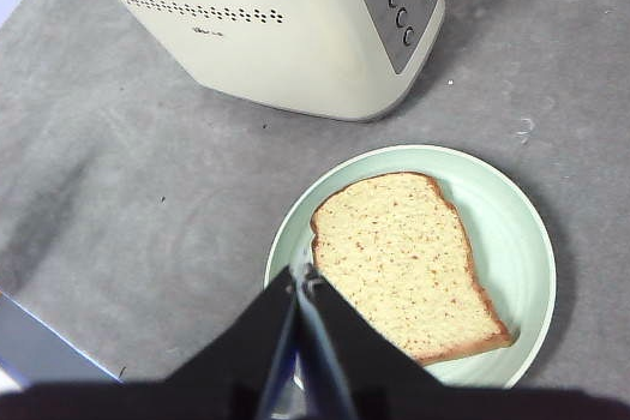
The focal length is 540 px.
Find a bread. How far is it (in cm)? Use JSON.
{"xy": [390, 245], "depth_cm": 39.2}
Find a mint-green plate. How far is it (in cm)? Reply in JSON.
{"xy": [502, 223], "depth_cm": 38.2}
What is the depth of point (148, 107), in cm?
60.7
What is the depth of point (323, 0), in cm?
34.5
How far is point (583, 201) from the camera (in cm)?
37.3
